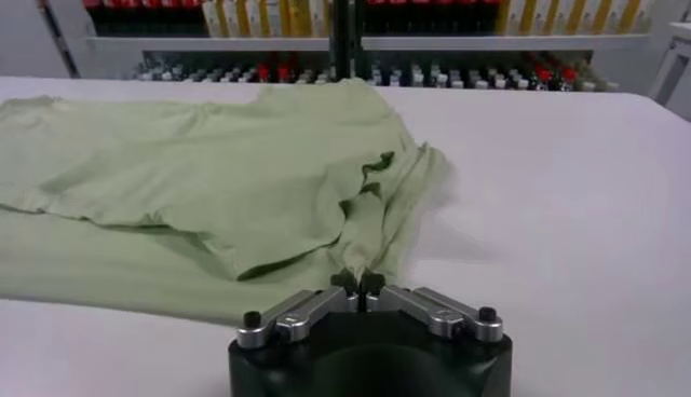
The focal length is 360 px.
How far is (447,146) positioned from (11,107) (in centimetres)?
59.8

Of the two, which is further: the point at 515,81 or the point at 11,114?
the point at 515,81

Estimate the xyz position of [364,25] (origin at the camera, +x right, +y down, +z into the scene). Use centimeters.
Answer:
(4.8, -57.3, 115.0)

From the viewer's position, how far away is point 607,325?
209mm

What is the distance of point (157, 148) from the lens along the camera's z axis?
0.39 m

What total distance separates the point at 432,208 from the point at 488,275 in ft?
0.26

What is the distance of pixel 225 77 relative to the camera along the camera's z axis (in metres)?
1.37

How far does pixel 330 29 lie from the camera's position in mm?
1112

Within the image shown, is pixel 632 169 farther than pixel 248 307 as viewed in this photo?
Yes

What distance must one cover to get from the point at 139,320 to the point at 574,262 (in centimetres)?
29.1

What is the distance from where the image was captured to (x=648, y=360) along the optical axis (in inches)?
7.52

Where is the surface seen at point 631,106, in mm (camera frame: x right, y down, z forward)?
(375, -128, 472)

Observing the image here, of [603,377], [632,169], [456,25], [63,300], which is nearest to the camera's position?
[603,377]

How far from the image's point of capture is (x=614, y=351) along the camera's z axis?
0.20m

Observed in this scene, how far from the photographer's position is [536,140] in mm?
398

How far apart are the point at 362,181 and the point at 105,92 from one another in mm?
484

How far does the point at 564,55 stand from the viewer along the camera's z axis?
1.37 meters

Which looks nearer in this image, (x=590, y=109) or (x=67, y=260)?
(x=67, y=260)

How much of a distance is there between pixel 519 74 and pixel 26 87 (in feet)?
4.43

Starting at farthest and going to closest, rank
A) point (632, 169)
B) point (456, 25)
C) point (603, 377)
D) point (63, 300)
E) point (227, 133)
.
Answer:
point (456, 25) > point (227, 133) > point (632, 169) > point (63, 300) > point (603, 377)

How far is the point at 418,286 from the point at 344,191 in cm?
10.7

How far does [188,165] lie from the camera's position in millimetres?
366

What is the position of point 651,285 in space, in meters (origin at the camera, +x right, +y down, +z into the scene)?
(0.198, 0.054, 0.232)
